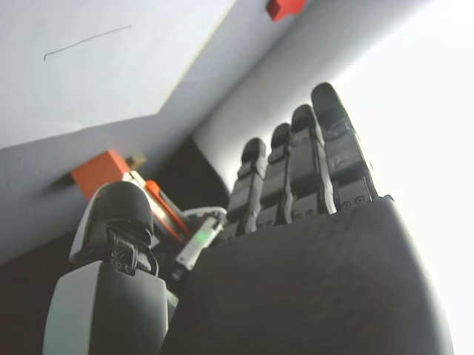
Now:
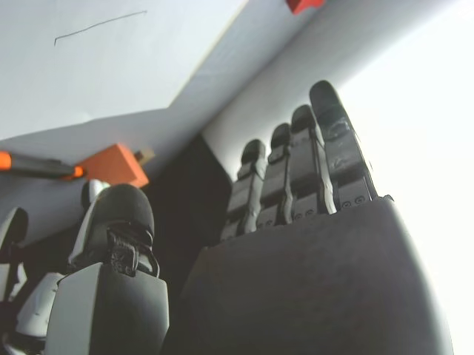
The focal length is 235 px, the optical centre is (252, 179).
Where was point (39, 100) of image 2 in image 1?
[30, 112]
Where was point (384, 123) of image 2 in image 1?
[367, 122]
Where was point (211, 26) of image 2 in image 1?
[195, 35]
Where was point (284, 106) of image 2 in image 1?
[272, 108]
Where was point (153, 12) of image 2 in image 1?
[137, 26]
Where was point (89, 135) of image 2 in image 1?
[80, 144]
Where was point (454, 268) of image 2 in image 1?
[441, 259]
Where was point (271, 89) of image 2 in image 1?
[258, 92]
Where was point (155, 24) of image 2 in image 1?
[140, 37]
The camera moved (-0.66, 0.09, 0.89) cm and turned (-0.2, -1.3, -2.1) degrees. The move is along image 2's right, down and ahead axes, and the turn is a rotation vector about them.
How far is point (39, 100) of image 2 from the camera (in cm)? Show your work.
Same point in image 1: (30, 112)
Lens distortion: too large to triangulate
Depth by eye ≈ 15.2 cm
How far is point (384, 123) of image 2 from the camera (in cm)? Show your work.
Same point in image 1: (367, 122)
Lens distortion: small
Corrected for the turn = (367, 122) rotated by (0.2, 1.3, 2.1) degrees = (376, 125)
Disparity in x = 376 − 384 = -8 px, too small to triangulate
Depth by eye ≈ 34.0 cm
